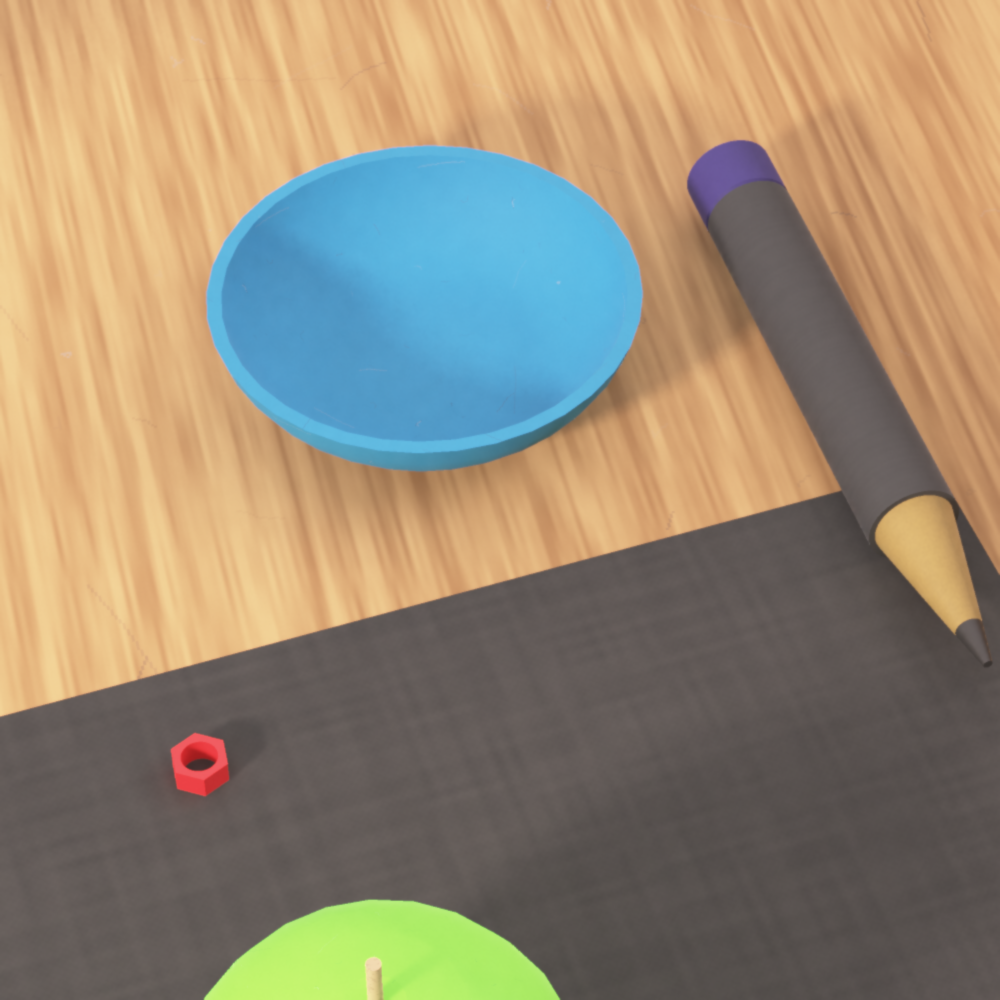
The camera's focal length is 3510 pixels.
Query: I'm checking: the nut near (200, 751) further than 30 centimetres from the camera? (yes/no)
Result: Yes
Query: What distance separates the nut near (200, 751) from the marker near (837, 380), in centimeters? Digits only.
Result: 14.6
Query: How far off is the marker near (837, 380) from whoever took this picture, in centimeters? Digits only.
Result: 69.2
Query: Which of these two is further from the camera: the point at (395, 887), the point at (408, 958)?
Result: point at (395, 887)
